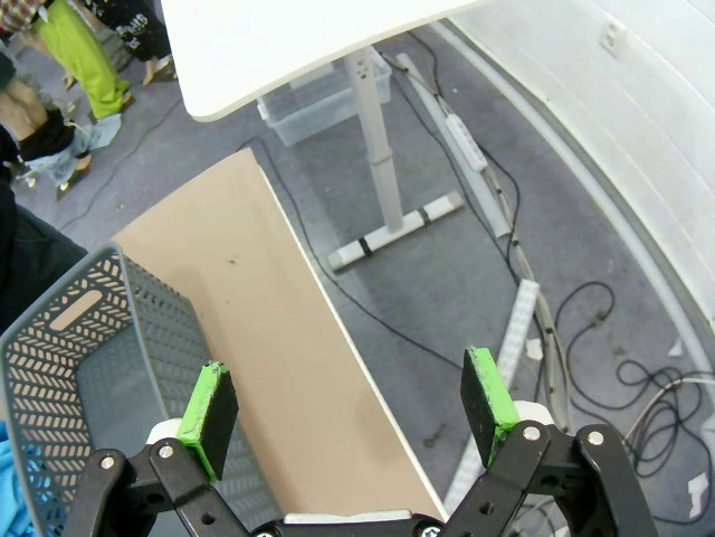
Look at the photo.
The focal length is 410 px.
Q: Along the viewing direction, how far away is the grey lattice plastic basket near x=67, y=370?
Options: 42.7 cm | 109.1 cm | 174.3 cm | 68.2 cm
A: 42.7 cm
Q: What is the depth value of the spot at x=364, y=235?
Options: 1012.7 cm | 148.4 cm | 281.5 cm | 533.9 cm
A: 148.4 cm
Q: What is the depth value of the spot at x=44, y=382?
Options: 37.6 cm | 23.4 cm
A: 37.6 cm
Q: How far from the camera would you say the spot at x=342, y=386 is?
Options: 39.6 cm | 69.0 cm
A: 39.6 cm
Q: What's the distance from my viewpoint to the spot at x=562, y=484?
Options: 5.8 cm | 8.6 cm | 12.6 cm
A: 8.6 cm
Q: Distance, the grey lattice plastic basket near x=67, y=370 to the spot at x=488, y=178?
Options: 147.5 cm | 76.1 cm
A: 147.5 cm
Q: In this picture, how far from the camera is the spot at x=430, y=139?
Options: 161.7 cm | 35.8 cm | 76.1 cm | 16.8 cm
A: 161.7 cm
